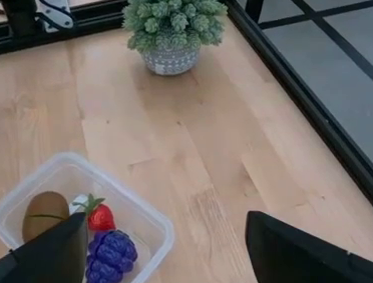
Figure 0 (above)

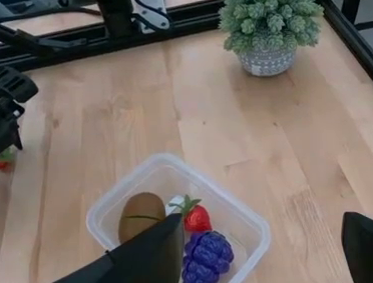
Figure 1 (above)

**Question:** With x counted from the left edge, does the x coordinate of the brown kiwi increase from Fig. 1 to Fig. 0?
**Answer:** no

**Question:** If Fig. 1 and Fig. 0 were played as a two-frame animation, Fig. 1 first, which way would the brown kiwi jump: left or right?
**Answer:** left

